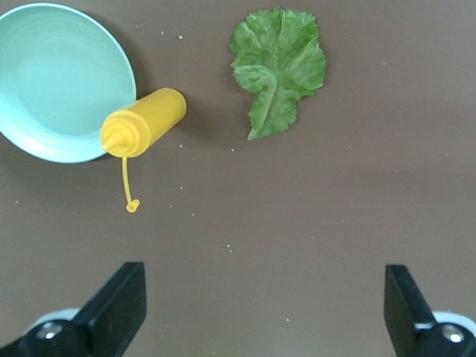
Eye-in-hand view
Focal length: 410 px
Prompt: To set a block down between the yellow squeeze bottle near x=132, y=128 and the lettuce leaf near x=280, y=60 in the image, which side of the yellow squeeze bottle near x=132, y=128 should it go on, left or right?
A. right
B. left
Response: A

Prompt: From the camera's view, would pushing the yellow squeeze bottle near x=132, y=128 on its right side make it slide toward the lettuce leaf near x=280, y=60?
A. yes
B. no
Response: B

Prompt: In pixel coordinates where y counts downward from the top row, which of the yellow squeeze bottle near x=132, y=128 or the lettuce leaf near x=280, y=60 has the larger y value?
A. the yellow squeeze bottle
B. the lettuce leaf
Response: A

